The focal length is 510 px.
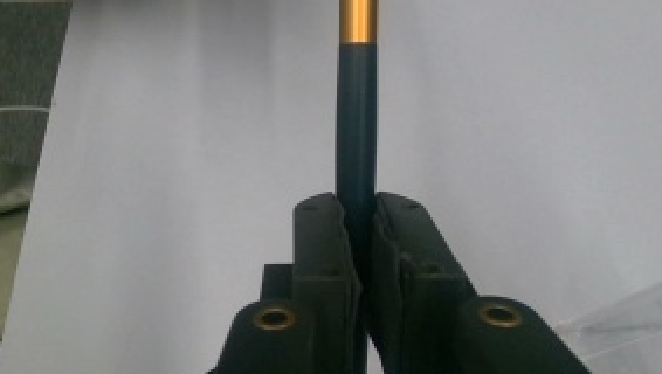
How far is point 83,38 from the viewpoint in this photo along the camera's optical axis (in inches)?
11.86

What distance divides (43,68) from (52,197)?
1.049 metres

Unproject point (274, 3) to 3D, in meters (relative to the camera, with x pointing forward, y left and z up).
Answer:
(0.320, 0.035, 0.115)

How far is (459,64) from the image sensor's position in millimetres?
308

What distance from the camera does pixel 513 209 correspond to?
26.7 cm

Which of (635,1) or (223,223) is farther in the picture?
(635,1)

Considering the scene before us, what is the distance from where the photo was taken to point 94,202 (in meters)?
0.254

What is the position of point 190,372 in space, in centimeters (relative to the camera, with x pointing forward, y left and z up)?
(22.1, 6.3, -8.3)

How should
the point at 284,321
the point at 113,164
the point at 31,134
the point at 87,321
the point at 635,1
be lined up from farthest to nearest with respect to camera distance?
the point at 31,134 > the point at 635,1 > the point at 113,164 > the point at 87,321 > the point at 284,321

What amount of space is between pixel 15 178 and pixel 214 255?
204 millimetres

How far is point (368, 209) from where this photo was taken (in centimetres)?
9.6

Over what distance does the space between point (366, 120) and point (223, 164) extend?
7.29 inches

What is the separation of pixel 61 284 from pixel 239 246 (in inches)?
3.37

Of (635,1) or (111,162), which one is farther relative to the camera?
(635,1)

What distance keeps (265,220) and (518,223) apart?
12.9 centimetres

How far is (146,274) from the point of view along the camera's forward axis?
0.784 ft

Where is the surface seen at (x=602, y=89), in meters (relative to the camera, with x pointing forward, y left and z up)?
(0.306, -0.159, 0.057)

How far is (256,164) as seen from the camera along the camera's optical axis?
0.884 ft

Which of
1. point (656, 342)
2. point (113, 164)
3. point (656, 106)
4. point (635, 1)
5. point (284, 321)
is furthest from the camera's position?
point (635, 1)

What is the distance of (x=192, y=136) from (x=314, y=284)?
22.0 cm

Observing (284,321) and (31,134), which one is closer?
(284,321)

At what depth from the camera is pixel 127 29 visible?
30.5cm

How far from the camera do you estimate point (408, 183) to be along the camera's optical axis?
0.889 ft
